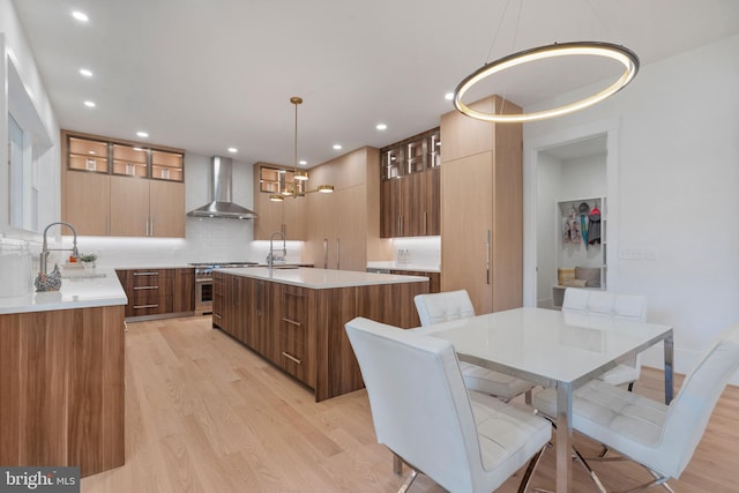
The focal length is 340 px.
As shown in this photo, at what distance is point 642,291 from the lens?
3.27 m

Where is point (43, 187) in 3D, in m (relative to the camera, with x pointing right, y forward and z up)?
(-3.85, 4.03, 0.69)

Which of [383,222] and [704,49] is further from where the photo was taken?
[383,222]

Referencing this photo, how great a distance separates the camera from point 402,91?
3723 mm

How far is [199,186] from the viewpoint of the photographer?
6230 mm

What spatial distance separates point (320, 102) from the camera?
3973mm

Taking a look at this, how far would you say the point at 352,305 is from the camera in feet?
8.75

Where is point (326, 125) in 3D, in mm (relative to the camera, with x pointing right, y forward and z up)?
(-598, 4723, 1676)

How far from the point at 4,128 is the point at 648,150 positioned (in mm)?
5066

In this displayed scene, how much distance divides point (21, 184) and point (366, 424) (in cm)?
400

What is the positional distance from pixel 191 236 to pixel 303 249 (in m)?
2.18

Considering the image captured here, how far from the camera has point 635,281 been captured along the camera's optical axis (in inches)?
130

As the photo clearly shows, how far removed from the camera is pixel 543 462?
177 centimetres

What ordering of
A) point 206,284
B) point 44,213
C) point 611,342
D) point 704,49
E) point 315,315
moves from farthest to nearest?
point 206,284, point 44,213, point 704,49, point 315,315, point 611,342

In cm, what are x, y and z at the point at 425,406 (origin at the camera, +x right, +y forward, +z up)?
(16, 100, -47)

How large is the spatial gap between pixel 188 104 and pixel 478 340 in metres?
4.18

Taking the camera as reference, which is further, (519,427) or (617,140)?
(617,140)

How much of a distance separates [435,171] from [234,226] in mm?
4083

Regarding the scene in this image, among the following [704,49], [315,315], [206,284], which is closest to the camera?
[315,315]

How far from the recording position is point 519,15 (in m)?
2.51

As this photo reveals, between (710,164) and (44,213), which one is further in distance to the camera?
(44,213)

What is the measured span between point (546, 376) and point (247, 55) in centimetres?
330

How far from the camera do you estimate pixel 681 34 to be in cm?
277
